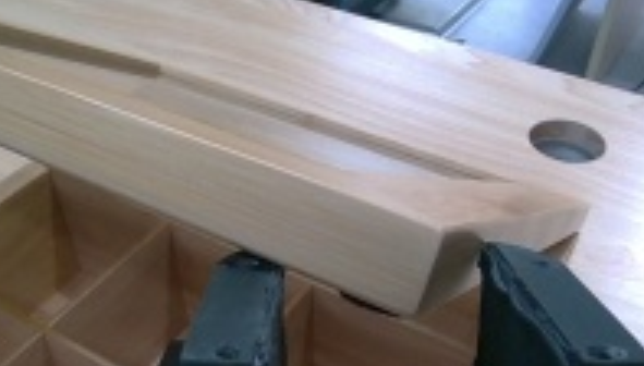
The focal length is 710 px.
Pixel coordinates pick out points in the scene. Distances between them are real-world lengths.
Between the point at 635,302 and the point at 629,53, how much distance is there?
172.9cm

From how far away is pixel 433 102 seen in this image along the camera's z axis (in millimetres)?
506

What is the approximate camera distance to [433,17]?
2079mm

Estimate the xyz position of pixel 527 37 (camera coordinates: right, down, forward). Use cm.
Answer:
(56.4, -39.4, 199.1)

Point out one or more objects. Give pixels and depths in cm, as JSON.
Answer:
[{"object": "lid", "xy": [125, 112], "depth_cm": 10.4}]

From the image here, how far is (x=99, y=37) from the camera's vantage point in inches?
22.78

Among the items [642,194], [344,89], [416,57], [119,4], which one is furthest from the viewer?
[119,4]

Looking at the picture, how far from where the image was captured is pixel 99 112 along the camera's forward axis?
0.350ft

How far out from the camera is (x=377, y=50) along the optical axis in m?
0.57

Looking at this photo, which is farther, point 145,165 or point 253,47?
point 253,47

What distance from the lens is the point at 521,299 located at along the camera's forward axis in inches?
3.36

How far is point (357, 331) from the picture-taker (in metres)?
0.27

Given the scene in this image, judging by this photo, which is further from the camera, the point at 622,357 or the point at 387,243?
the point at 387,243

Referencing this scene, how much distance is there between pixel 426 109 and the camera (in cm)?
49.9

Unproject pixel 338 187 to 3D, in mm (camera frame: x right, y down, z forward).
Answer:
(2, 1, 92)

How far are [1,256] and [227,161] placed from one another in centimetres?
25.2

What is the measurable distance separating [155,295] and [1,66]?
7.59 inches
